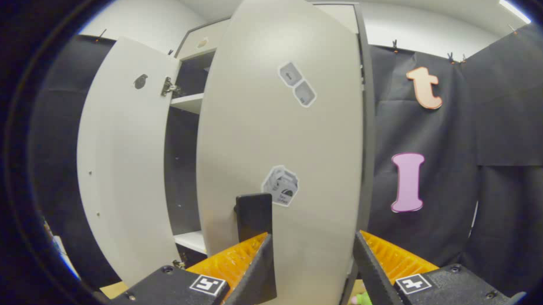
(1) how far away is point column 412, row 79 from the camera in this shot
Round it. Tell me briefly.
Solution: Maybe 69 cm.
(2) Give me the depth of point column 418, row 251. Round it. Tell me briefly.
Solution: Around 60 cm.
(3) I need to know if point column 458, row 236 is closer than 130 cm to the camera.
Solution: Yes.
(4) Please give distance of point column 153, row 136 from point column 398, row 139. Round it. Tell me briefly.
Solution: That's roughly 91 cm.
(5) What distance separates point column 397, row 79 from the camera? Round it. Tell me briefly.
Solution: The camera is 72 cm from point column 397, row 79.
(6) How far does point column 398, row 139 lie from the point of view of this shot? Round it. Tell me briefly.
Solution: Looks like 69 cm.
(7) Which is closer to where the photo was taken from, point column 153, row 136 or point column 169, row 166? Tell me briefly.
Solution: Point column 153, row 136, I think.
